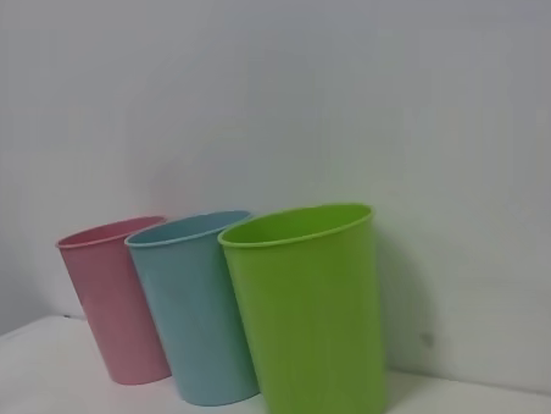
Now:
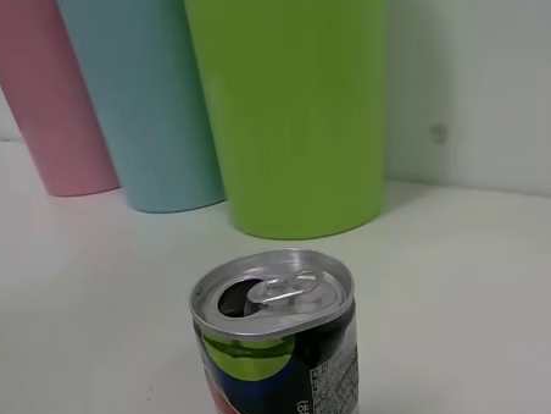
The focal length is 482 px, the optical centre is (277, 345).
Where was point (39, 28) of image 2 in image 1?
[116, 272]
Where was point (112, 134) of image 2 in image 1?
[170, 349]
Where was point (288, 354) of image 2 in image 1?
out of view
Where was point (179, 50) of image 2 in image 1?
[224, 295]
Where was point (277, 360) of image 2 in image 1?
out of view
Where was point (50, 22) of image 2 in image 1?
[124, 267]
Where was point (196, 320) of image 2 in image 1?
out of view
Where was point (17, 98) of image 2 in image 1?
[94, 315]
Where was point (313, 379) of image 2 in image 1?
out of view
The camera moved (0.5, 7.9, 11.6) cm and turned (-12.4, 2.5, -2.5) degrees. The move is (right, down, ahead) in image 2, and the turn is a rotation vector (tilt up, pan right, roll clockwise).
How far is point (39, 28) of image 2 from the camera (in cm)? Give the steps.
Match in image 1: (116, 272)
Lens distortion: too large to triangulate
Depth ≈ 48.3 cm
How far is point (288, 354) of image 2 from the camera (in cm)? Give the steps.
Match in image 1: out of view, so can't triangulate
Depth ≈ 13.6 cm
